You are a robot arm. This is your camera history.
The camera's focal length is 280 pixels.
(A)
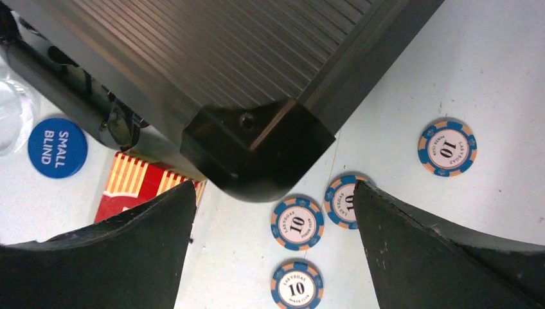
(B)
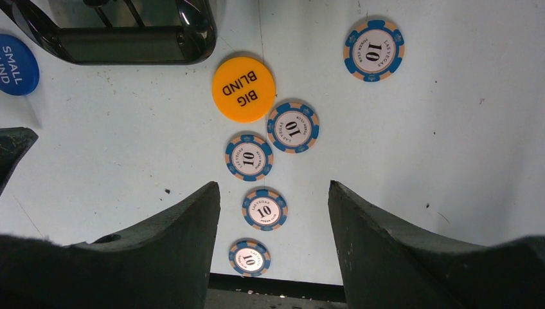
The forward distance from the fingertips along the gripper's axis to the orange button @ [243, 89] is 8.8 centimetres.
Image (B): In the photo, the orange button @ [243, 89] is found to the left of the gripper.
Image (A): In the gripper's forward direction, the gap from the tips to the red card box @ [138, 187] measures 2.5 centimetres.
